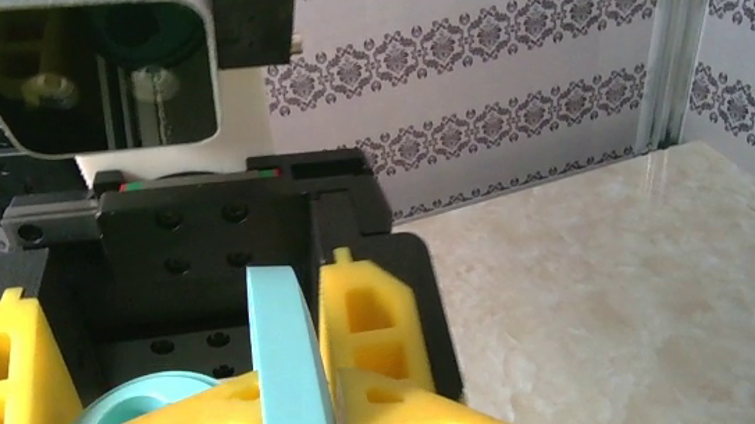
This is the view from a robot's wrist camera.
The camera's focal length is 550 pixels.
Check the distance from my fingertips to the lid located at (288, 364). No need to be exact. ~2 cm
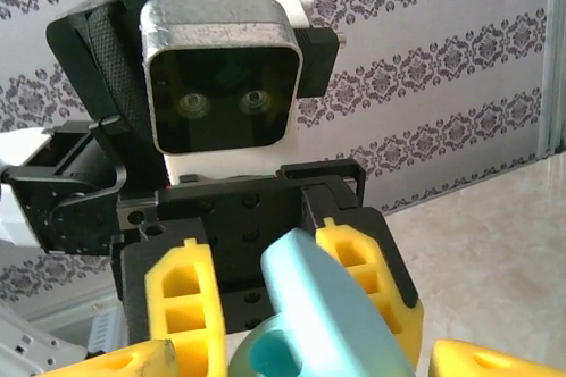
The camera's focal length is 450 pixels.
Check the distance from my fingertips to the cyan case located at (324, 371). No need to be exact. ~1 cm
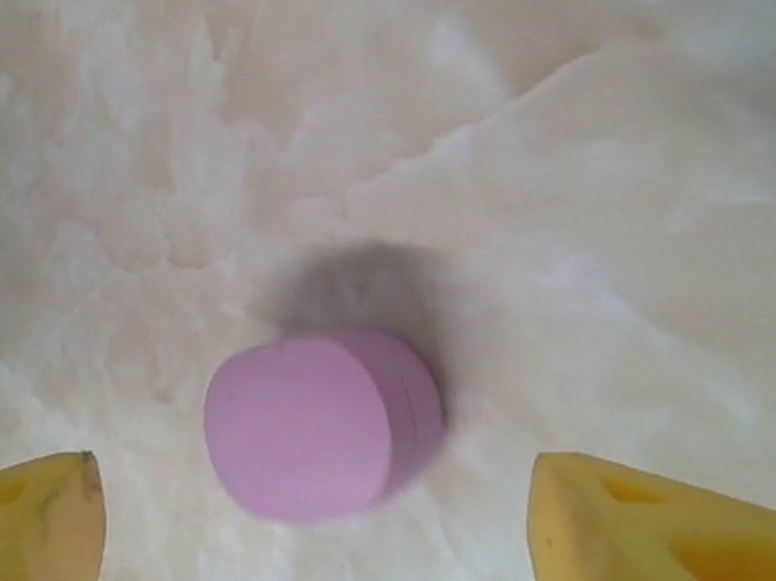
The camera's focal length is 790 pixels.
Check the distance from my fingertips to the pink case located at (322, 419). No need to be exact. ~8 cm
